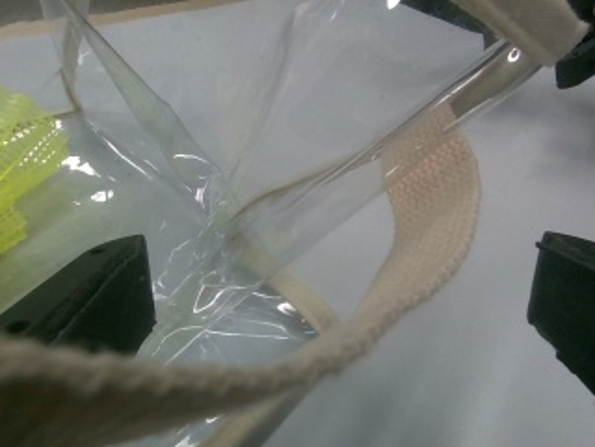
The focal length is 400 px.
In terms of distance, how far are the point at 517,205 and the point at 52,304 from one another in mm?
271

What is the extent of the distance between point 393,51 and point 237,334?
0.403 meters

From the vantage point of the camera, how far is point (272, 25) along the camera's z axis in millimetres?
475

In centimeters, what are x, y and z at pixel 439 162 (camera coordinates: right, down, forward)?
(3.9, -1.6, 10.9)

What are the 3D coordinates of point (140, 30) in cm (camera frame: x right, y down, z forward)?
(-16.0, -19.7, 40.8)

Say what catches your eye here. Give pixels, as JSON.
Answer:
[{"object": "cream webbing strap", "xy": [424, 224]}]

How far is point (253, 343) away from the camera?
6.40 inches

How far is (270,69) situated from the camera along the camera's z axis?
0.375 meters

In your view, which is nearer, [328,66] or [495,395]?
[495,395]

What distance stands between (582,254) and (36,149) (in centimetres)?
22.8

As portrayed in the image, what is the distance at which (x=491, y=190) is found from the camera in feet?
0.894

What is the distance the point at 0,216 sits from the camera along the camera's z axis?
0.180 metres

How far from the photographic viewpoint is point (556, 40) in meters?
0.099

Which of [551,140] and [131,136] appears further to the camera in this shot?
[551,140]

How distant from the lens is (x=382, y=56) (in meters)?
0.439

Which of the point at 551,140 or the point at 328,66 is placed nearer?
the point at 551,140

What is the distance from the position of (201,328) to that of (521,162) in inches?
10.60

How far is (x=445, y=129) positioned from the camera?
4.53 inches
